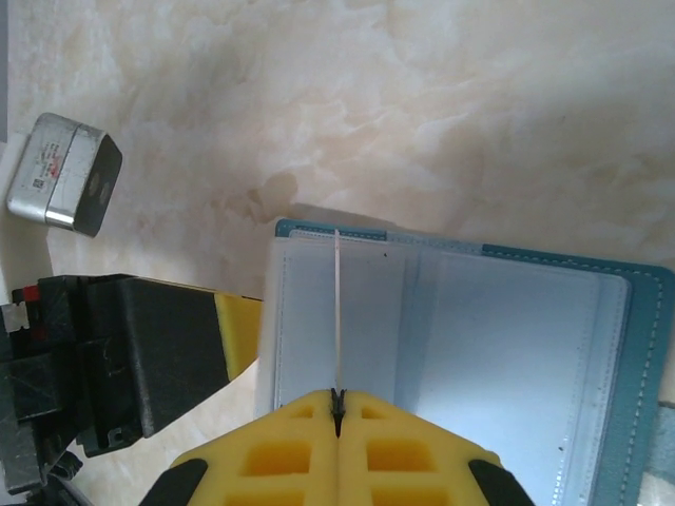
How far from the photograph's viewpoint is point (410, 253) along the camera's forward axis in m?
0.16

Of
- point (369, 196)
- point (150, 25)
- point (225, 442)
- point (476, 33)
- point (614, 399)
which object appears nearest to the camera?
point (225, 442)

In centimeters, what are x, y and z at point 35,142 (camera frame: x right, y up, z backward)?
(-11.7, 4.4, -15.8)

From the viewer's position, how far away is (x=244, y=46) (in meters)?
0.24

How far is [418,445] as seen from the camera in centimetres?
6.9

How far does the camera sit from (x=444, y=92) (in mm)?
166

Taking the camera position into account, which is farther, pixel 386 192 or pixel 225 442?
pixel 386 192

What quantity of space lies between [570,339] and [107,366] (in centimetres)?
16.1

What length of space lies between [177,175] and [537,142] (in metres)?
0.23

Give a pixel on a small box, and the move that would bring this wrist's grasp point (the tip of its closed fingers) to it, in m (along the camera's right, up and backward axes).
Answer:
(66, 174), offset (-0.107, 0.068, -0.067)

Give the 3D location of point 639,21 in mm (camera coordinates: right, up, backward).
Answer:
(93, 72, -126)

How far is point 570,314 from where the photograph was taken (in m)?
0.13

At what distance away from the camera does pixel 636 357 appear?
12.3 centimetres

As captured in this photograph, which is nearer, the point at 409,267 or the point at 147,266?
the point at 409,267

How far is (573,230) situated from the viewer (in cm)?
13.8

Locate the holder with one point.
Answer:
[506,349]

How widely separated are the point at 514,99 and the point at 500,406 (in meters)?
0.11

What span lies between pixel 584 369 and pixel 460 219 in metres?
0.07

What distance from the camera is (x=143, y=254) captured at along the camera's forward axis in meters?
0.32
